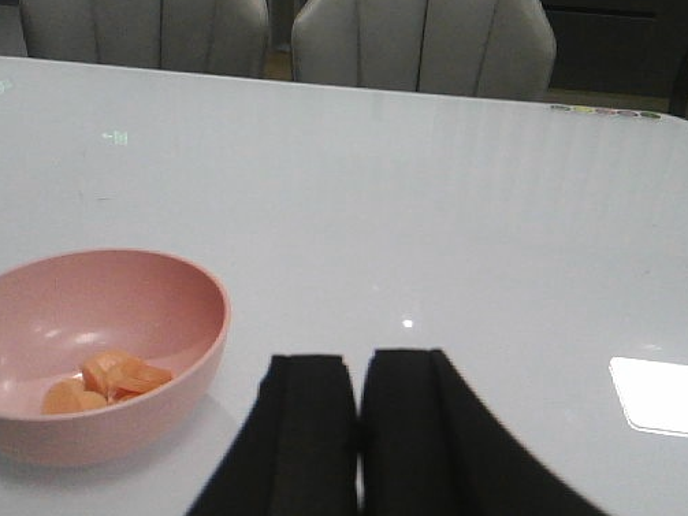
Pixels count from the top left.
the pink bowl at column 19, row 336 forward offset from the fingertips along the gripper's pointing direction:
20.4 centimeters
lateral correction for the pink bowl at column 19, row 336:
Left
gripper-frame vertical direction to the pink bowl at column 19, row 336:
Down
